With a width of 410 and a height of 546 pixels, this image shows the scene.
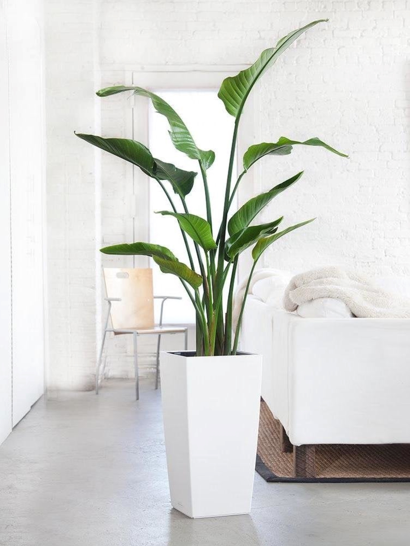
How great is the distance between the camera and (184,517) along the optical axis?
6.92ft

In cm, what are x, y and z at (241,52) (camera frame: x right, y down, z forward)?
(27, -162, 490)

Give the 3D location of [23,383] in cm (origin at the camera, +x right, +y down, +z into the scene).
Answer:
(-100, 61, 367)

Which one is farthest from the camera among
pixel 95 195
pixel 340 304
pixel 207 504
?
pixel 95 195

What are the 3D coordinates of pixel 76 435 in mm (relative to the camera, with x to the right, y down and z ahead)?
(-621, 787, 3213)

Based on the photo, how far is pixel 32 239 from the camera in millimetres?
3959

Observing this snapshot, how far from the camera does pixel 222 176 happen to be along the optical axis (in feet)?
16.6

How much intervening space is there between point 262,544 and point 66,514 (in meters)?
0.66

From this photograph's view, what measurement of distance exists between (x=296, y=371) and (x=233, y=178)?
277cm

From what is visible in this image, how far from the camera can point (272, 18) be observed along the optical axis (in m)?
4.89

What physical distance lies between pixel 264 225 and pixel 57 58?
2.81 meters

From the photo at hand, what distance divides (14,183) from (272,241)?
6.01 ft

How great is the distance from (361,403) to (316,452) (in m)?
0.52

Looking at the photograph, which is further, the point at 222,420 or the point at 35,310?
the point at 35,310

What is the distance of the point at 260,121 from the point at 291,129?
237 mm

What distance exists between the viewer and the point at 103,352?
4.84 m

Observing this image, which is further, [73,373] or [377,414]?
[73,373]

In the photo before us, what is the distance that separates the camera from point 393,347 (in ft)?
8.11

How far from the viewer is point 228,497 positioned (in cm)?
212

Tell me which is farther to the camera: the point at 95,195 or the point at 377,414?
the point at 95,195

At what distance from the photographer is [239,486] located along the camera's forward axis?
2.12m

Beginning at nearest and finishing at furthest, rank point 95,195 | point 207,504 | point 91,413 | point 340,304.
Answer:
point 207,504 < point 340,304 < point 91,413 < point 95,195

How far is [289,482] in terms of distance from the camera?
247 cm
